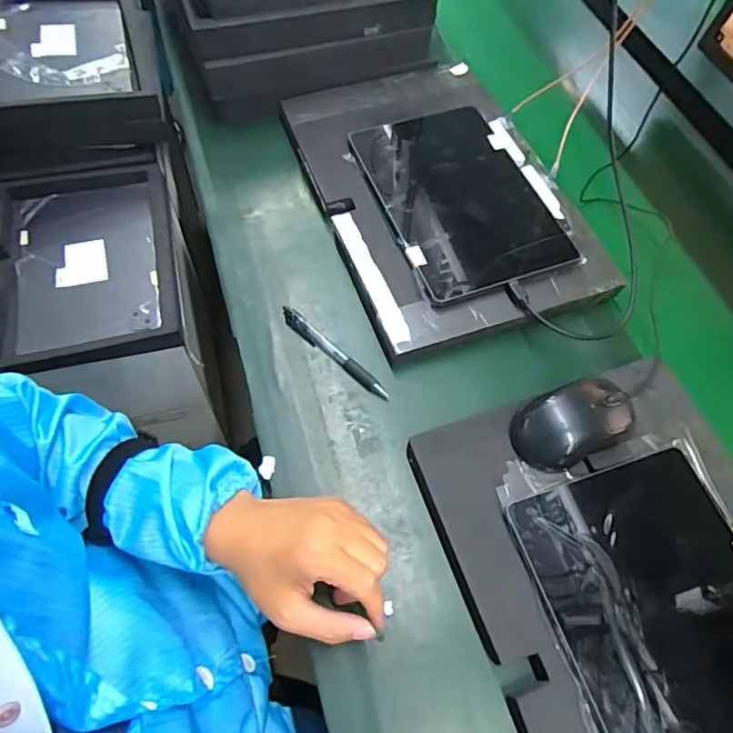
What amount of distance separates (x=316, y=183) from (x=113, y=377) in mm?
402

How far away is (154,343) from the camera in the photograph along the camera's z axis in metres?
0.61

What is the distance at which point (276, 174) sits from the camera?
622mm

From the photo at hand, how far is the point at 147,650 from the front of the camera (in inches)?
14.52

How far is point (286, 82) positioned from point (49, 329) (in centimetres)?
40.7

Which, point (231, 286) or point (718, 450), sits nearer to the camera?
point (718, 450)

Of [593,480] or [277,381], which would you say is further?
[277,381]

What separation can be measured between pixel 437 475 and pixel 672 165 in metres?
0.68

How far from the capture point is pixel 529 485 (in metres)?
0.43

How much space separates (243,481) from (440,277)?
0.27 metres

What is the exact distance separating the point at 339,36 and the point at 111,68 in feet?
1.03

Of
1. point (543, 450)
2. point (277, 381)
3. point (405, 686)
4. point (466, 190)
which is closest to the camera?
point (405, 686)

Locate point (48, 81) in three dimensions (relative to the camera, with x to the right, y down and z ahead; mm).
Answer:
(-404, -362, 659)

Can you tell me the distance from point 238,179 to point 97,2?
0.43 meters

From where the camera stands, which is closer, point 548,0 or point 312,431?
point 312,431

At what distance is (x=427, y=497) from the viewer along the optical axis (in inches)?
17.23

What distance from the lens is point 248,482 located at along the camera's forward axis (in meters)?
0.45

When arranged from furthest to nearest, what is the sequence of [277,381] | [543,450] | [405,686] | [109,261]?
[109,261] → [277,381] → [543,450] → [405,686]

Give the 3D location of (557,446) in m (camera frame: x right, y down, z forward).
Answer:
(0.161, 0.068, 0.435)

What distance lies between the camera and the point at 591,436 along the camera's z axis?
42.9 cm

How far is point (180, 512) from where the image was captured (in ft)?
1.29

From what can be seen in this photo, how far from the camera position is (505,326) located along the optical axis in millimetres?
520

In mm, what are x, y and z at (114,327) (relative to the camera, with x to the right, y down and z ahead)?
(-298, -46, 613)
